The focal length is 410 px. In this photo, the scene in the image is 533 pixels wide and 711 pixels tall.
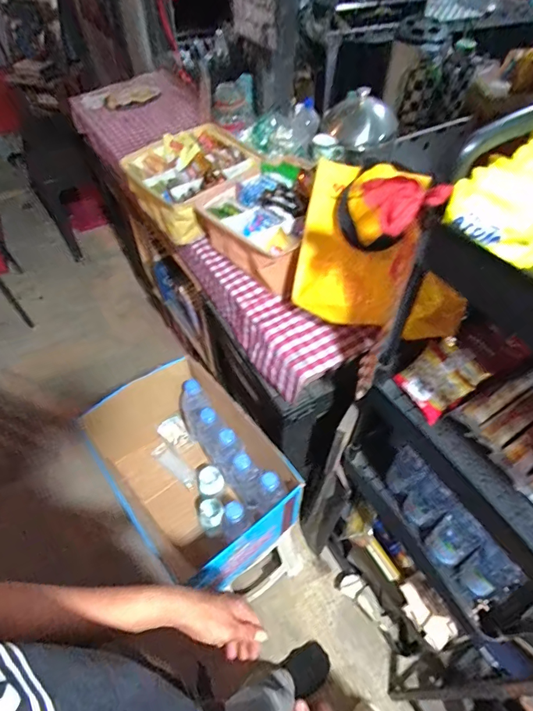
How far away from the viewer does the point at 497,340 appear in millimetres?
693

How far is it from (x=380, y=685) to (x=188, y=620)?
3.095ft

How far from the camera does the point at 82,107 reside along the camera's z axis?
57.26 inches

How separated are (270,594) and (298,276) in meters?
1.010

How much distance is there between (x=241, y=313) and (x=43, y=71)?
2.135 meters

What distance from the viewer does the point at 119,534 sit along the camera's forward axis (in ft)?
4.838

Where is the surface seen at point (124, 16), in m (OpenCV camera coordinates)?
(-0.713, -1.702, 2.040)

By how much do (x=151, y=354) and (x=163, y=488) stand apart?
36.25 inches

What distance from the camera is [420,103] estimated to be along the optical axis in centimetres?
162.4

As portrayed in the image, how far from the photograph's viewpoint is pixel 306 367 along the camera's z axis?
73.3 centimetres

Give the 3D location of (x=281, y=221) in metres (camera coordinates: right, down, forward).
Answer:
(0.032, -0.283, 0.857)

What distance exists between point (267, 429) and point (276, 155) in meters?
0.793

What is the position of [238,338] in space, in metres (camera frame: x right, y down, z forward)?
(-0.062, -0.038, 0.891)

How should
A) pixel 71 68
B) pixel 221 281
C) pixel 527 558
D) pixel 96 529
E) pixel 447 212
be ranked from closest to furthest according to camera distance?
pixel 447 212
pixel 527 558
pixel 221 281
pixel 96 529
pixel 71 68

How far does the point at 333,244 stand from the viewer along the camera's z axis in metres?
0.710

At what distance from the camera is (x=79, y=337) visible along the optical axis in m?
1.768

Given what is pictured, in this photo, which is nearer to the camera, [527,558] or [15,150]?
[527,558]

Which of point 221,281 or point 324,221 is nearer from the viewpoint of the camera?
point 324,221

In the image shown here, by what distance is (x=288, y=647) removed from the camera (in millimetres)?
1166

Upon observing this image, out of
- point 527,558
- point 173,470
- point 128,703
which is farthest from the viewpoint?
point 173,470

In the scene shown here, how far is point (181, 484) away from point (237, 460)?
0.886 feet

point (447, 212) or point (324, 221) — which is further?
point (324, 221)

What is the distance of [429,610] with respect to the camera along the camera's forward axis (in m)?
0.867
